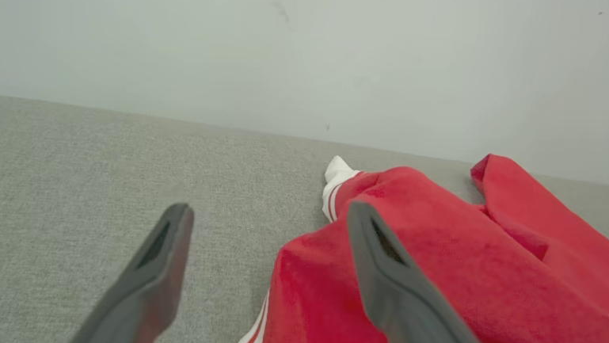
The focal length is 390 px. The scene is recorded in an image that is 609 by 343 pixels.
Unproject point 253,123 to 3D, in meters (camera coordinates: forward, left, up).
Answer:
(0.671, 0.087, 0.082)

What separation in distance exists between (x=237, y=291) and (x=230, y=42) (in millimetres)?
467

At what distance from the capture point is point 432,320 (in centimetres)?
7.1

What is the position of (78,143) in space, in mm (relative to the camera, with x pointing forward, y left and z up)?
(285, 174, 21)

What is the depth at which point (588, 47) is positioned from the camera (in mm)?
724

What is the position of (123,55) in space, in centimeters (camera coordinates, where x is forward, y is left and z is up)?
(55.8, 27.2, 17.4)

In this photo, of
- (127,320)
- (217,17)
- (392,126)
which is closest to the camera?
(127,320)

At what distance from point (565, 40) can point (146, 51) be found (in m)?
0.697

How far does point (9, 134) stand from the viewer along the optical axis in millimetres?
275

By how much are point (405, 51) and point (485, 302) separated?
54.4 centimetres

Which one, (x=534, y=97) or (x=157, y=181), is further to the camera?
(x=534, y=97)

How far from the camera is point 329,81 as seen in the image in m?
0.658

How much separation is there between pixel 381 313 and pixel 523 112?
81.3 cm

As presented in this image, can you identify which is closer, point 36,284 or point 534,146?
point 36,284

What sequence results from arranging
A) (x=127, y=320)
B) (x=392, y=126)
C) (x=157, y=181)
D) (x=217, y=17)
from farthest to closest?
(x=392, y=126), (x=217, y=17), (x=157, y=181), (x=127, y=320)

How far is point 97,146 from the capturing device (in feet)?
0.942

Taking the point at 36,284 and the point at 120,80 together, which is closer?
the point at 36,284

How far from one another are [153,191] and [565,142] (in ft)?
2.825

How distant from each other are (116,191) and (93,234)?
0.043 meters

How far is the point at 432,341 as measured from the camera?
0.222 feet

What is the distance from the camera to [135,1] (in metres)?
0.521

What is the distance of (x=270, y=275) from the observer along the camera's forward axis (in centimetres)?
21.8

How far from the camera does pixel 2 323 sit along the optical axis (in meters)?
0.155
